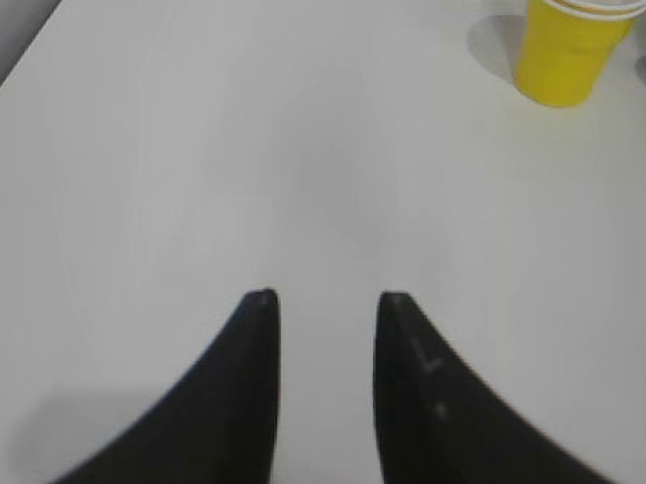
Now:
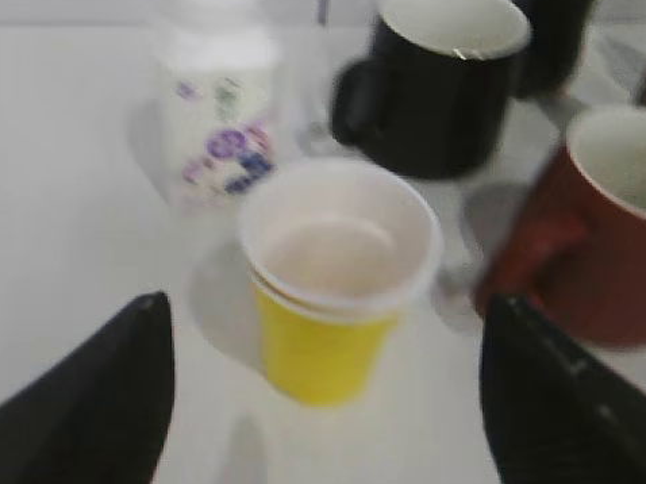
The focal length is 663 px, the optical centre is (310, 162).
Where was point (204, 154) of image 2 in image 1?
out of view
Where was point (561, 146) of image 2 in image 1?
out of view
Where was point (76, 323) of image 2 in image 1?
[395, 41]
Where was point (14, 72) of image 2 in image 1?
out of view
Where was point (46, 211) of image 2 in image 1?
out of view
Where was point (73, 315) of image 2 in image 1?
[393, 37]
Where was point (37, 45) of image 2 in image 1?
out of view
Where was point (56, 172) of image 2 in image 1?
out of view
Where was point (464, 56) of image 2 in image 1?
out of view
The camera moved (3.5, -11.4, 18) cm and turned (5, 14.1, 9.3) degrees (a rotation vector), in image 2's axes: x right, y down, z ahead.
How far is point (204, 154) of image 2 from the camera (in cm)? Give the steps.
In image 1: out of view, so can't triangulate
Depth by eye ≈ 32.0 cm
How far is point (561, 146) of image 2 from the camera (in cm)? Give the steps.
In image 1: out of view, so can't triangulate
Depth by eye ≈ 28.8 cm
